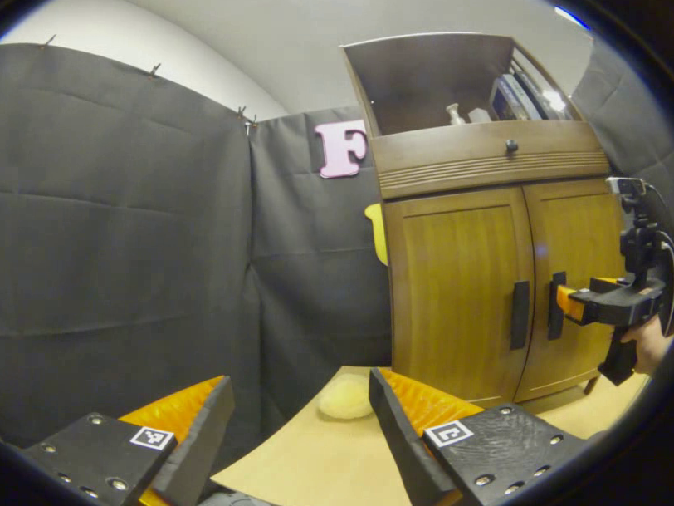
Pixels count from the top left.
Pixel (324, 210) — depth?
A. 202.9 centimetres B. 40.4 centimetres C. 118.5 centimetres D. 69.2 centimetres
C
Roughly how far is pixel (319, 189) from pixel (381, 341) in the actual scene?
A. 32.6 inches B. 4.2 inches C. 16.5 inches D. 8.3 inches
A
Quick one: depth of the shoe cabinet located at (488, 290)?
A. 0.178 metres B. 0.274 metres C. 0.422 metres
C
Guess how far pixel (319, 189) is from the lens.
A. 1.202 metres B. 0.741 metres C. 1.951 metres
A
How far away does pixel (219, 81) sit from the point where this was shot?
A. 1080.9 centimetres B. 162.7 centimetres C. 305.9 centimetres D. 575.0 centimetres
B
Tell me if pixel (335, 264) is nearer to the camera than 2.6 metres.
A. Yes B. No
A
